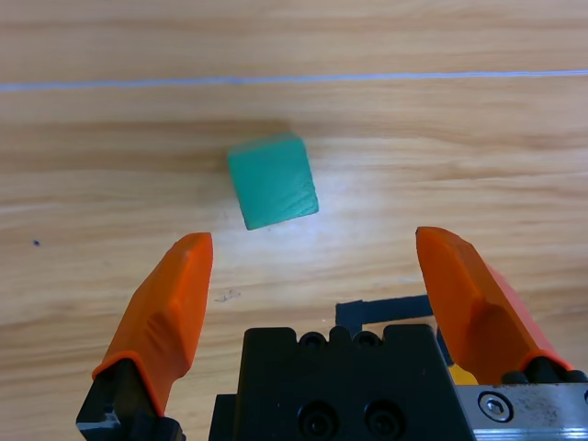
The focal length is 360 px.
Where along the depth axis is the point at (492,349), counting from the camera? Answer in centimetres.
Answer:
9.4
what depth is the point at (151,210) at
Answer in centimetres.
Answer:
22.2
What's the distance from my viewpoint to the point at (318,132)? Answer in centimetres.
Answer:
22.1
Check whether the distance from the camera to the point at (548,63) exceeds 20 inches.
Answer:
Nope.
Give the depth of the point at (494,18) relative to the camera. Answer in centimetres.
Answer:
21.3
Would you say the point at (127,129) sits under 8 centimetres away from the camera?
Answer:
Nope.
